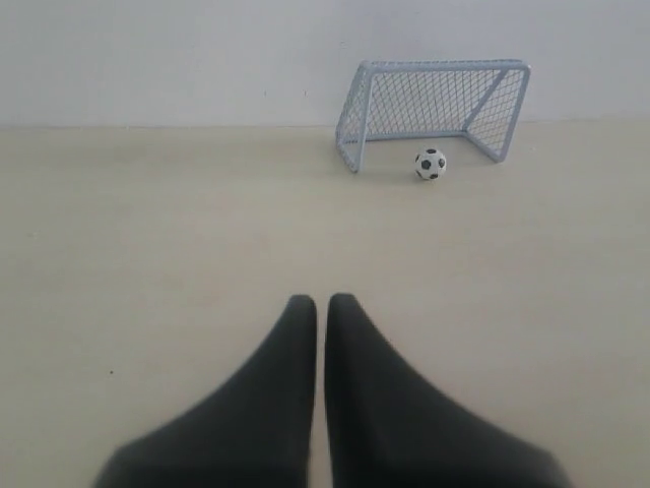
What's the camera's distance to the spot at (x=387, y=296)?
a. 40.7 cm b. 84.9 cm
a
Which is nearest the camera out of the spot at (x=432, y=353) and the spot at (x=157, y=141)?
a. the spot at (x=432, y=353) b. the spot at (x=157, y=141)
a
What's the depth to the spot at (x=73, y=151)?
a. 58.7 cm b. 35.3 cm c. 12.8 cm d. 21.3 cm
a
